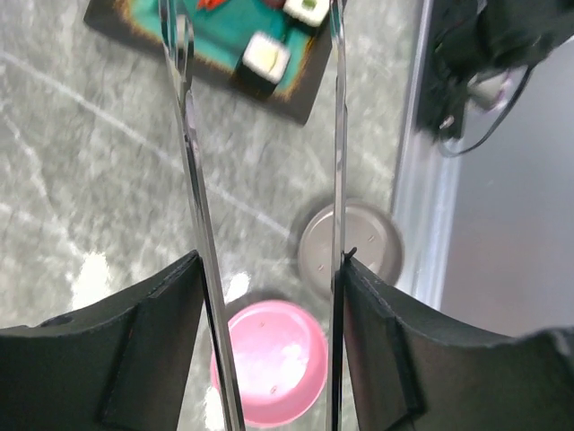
I'd like the distance from the camera to the point at (550, 233).
0.518 meters
I'm wondering how far the point at (495, 258) is from the point at (122, 81).
0.497 meters
In this picture, how far from the camera is the point at (495, 258)?
0.477 meters
which is nearer, the point at (122, 81) or the point at (364, 161)
The point at (122, 81)
I'm trying to figure out if the point at (494, 198) or the point at (382, 77) is closer to the camera. Which?
The point at (382, 77)
The point at (304, 99) is how far from the camera?
0.352 meters
Please give distance of the point at (550, 233) from the point at (382, 77).
0.355 meters
How far is the point at (494, 198) located from the point at (304, 99)?
0.309 meters
